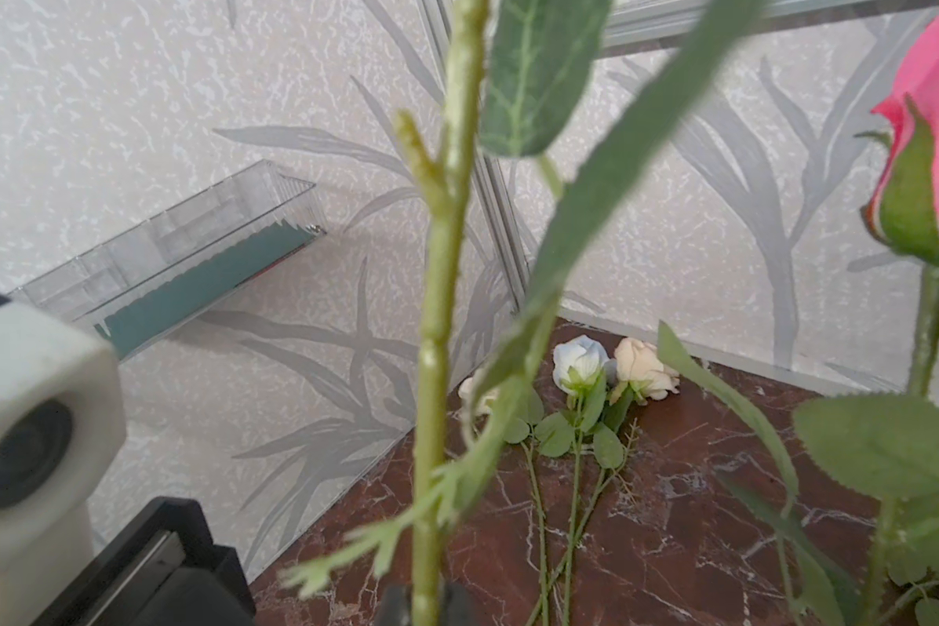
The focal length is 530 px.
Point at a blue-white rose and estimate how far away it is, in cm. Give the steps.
Location: (580, 362)
Edges: (553, 378), (606, 353)
Apparent span = √((606 − 553)² + (378 − 353)²) = 59 px
Physical span ≈ 7.1 cm
Distance = focal length × physical span / apparent span = 530 × 7.1 / 59 = 63.8 cm
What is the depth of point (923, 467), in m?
0.13
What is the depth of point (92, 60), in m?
0.52
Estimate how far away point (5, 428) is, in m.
0.07
